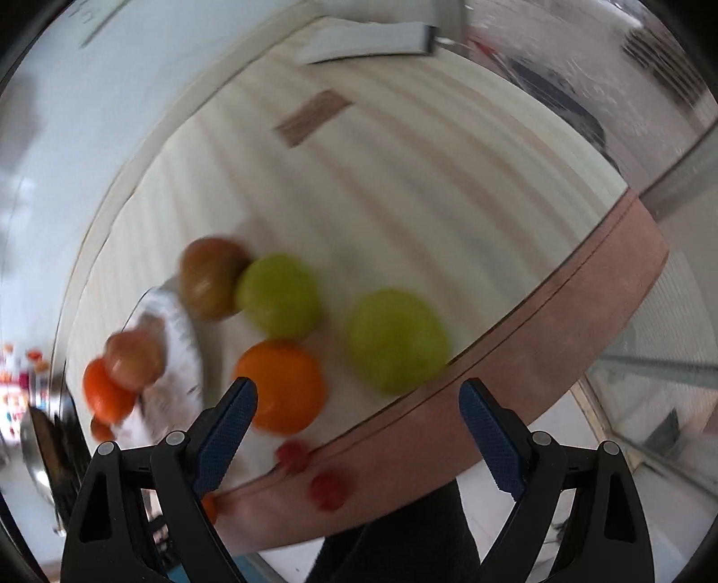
Suppose the green fruit at column 397, row 339 and the orange at column 287, row 377 swapped spots. In the image, which side of the green fruit at column 397, row 339 would the orange at column 287, row 377 then be on: right or left? right
Should I tell a person facing the camera to turn to their left from the orange at column 287, row 377 to find the green fruit at column 397, row 339? yes
